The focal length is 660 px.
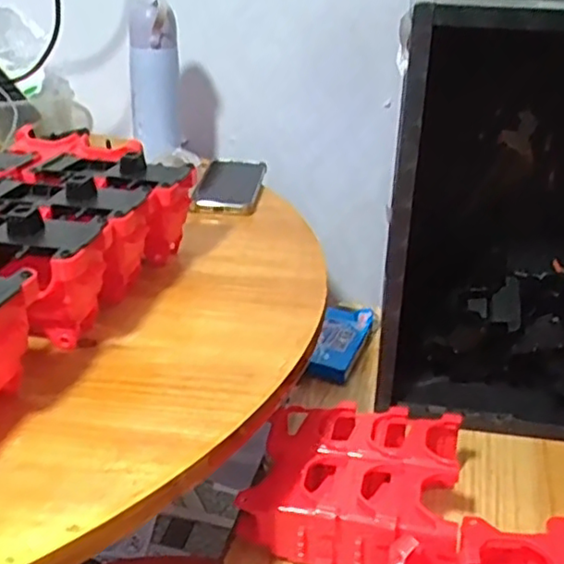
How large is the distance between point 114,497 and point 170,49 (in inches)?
24.70

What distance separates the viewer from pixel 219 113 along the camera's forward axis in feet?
3.34

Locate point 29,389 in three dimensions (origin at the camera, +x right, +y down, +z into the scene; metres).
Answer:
(-0.179, 0.076, 0.467)

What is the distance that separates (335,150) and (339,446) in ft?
1.83

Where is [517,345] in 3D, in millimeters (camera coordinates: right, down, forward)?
(266, 72, 737)

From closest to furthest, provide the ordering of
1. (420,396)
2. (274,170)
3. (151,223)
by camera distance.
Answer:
(151,223)
(420,396)
(274,170)

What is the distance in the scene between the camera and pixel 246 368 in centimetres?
50.2

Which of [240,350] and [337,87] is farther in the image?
[337,87]

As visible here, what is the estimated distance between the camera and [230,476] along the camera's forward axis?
1.29 metres

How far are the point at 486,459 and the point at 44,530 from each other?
46.2 cm

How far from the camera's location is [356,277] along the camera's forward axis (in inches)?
41.89

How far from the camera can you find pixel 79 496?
381mm

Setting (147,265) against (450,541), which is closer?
(450,541)

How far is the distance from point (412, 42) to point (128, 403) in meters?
0.38

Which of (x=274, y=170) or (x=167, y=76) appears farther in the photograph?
(x=274, y=170)

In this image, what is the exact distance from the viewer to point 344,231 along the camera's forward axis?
1057 mm

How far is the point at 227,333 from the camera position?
55.5 centimetres

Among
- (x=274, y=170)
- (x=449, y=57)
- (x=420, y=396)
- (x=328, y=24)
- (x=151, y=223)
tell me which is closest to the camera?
(x=151, y=223)

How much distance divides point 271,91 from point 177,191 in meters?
0.44

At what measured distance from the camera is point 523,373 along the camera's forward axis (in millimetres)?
742

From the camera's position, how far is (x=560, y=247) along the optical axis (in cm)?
93.6

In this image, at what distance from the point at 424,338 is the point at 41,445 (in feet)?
1.42

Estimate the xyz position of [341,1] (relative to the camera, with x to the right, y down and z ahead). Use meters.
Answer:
(0.083, -0.390, 0.917)
